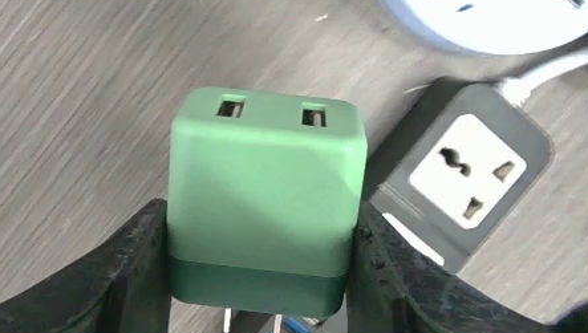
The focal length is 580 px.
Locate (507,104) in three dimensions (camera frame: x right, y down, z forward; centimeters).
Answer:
(8.1, -2.4, 22.2)

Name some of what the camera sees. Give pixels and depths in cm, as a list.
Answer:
- green plug (268, 181): 11.5 cm

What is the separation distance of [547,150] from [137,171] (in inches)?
6.46

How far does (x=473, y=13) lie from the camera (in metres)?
0.21

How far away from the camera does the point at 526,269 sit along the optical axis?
27.0 cm

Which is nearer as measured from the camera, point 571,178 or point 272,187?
point 272,187

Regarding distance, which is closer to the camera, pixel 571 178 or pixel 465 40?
pixel 465 40

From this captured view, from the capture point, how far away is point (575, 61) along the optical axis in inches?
9.57

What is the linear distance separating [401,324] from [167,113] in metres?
0.17

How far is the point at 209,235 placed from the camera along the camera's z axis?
12.0 cm

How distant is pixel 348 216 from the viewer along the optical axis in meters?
0.12

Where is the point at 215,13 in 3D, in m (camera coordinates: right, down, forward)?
(-0.032, -0.062, 0.229)

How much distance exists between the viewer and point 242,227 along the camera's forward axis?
0.391 feet

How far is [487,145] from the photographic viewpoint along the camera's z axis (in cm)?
22.4

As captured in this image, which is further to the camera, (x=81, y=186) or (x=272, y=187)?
(x=81, y=186)

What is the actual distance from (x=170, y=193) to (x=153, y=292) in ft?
0.07

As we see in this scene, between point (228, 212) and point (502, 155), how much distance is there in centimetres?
14.3

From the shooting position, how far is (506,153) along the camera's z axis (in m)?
0.23
